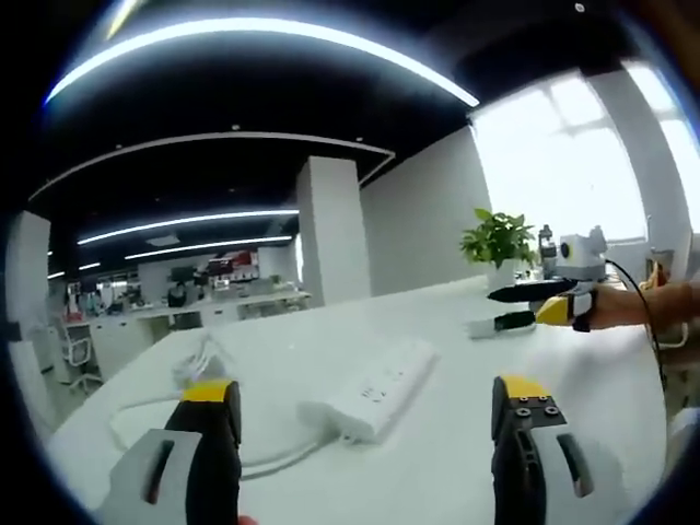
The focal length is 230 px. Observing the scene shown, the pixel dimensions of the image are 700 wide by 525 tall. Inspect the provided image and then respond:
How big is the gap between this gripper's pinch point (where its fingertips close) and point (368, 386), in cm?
12.2

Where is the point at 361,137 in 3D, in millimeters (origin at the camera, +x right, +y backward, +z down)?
(8, -2774, -1903)

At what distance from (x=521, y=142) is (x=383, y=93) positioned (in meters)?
1.580

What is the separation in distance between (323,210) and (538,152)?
2.652 m

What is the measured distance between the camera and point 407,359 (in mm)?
287

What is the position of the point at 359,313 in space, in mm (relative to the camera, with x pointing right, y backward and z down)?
(-6, -832, 134)

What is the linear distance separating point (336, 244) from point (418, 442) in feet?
9.407

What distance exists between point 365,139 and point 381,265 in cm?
203.7

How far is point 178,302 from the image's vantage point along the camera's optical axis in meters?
2.143

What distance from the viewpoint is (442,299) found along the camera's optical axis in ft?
2.858

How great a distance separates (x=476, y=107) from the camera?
1.922m

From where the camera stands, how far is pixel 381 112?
2.298 metres

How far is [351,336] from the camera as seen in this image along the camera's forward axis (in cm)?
53.8

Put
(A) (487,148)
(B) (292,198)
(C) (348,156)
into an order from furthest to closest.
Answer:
(B) (292,198) > (C) (348,156) > (A) (487,148)

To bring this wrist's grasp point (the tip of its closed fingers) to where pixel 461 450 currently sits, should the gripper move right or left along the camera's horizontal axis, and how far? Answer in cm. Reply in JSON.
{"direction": "right", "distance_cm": 8.3}

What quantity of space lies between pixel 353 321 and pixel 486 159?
248.3 centimetres

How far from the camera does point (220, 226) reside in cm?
430.1

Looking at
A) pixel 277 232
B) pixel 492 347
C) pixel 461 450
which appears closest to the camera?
pixel 461 450

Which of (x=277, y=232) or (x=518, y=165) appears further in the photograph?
(x=277, y=232)

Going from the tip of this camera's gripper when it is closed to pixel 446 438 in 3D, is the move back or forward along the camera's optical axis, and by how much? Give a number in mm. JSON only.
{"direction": "forward", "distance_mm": 31}

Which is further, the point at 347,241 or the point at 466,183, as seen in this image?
the point at 347,241

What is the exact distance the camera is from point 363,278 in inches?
123.33

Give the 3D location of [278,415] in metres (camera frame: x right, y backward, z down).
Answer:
(-0.095, -0.220, 0.159)

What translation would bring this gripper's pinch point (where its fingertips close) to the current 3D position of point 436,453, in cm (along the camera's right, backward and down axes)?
(6.4, -1.5, 9.2)

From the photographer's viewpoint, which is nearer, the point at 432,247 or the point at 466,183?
the point at 466,183

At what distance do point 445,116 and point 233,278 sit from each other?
15.348ft

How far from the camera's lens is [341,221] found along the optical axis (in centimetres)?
301.4
